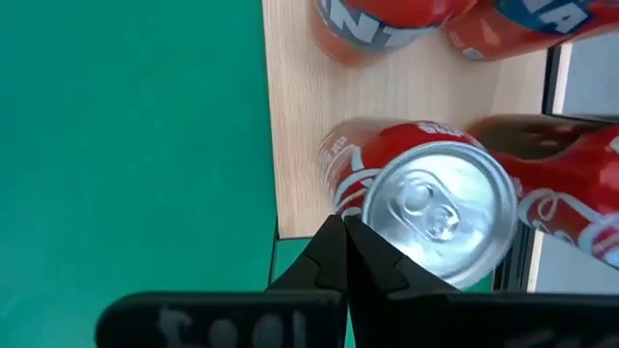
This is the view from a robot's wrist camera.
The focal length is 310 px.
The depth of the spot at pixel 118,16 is 23.5 cm.
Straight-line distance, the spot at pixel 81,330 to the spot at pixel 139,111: 21.0 cm.
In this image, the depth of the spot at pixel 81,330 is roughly 28.4 cm.
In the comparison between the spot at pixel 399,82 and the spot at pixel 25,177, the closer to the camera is the spot at pixel 399,82.
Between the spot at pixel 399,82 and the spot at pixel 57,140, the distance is 27.1 cm.
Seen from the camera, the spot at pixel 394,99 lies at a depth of 21.7 cm.
